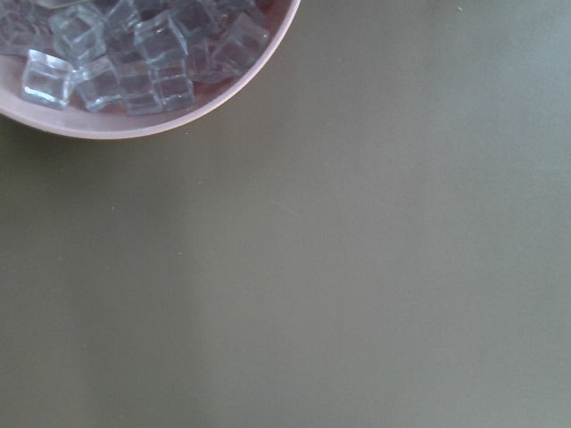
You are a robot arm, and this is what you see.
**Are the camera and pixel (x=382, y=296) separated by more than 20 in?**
no

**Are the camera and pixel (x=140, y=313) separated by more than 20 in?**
no

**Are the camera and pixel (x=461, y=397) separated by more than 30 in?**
no

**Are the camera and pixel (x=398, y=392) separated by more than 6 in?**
yes

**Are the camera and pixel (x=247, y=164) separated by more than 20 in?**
no

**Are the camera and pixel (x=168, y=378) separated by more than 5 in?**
yes

